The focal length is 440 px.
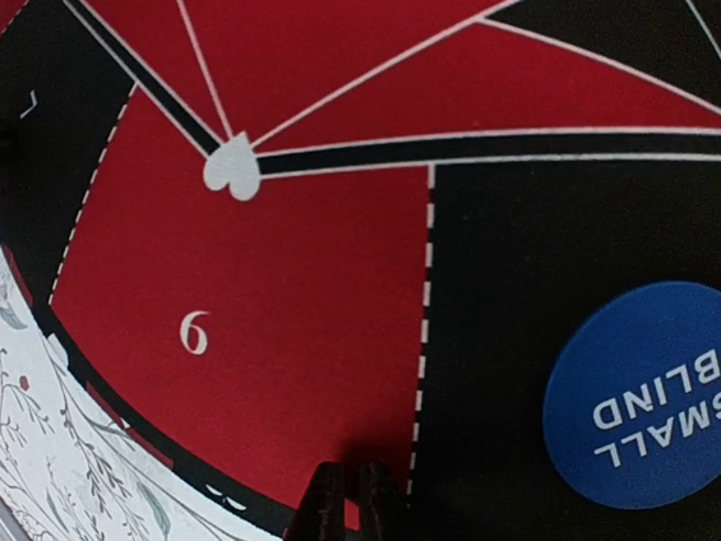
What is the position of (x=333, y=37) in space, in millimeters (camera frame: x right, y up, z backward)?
(-5, 49, -82)

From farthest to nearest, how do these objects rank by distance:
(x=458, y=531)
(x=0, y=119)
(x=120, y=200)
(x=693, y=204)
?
(x=0, y=119), (x=120, y=200), (x=458, y=531), (x=693, y=204)

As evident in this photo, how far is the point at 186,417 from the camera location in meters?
0.11

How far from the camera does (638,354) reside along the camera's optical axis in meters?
0.07

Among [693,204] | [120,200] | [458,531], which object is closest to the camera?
[693,204]

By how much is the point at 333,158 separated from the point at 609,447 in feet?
0.26

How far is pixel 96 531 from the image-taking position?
0.499ft

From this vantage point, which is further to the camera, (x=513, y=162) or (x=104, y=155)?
(x=104, y=155)

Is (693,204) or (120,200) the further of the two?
(120,200)

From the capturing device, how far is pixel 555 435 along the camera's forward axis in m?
0.07

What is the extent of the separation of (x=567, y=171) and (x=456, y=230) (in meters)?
0.02

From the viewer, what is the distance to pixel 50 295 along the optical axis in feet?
0.43

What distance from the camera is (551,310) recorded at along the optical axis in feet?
0.24

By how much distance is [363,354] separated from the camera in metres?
0.09

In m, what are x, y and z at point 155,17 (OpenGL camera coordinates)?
(-0.057, 0.071, -0.098)

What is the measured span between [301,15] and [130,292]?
0.285 feet

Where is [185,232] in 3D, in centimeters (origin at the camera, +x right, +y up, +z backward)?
(-4.3, 0.9, -10.2)

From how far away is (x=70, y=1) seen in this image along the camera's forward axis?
4.40 inches

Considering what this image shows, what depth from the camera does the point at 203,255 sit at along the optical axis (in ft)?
0.33

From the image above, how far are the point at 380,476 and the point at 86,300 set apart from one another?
10.6 cm

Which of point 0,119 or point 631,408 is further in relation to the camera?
point 0,119

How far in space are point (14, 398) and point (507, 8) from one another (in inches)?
9.74

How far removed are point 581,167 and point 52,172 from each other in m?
0.15
